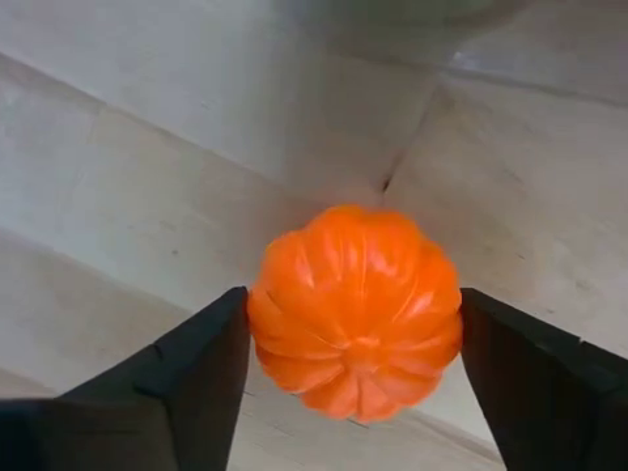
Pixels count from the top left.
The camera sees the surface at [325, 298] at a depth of 9.2 cm.
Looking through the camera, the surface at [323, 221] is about 9.9 cm away.
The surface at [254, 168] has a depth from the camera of 12.0 cm.
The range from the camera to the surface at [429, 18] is 10.9 cm.
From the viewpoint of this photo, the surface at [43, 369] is 13.7 cm away.
